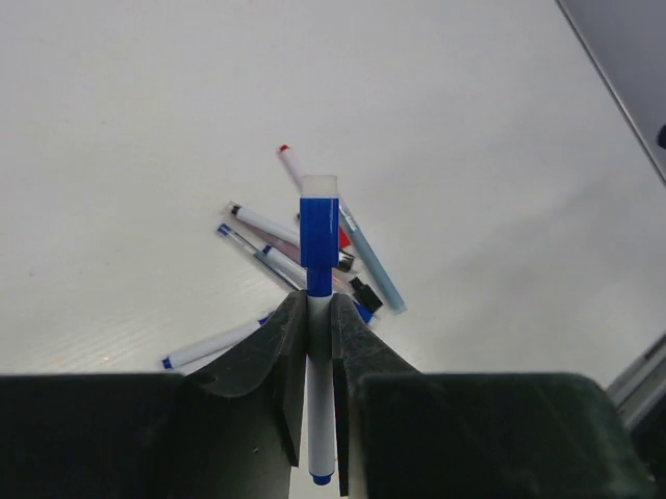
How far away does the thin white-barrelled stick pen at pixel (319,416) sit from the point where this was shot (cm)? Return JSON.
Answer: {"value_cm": 5}
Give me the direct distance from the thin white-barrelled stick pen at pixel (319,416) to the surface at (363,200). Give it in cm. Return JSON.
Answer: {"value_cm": 33}
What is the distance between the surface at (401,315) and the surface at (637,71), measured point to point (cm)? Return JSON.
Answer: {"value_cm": 54}
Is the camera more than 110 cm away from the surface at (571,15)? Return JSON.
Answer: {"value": false}
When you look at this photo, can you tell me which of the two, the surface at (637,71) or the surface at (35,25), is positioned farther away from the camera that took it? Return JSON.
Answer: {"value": "surface at (637,71)"}
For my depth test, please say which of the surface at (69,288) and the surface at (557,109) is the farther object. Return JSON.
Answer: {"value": "surface at (557,109)"}
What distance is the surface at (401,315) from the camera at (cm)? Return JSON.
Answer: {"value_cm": 36}
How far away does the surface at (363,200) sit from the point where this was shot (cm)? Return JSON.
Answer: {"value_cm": 37}
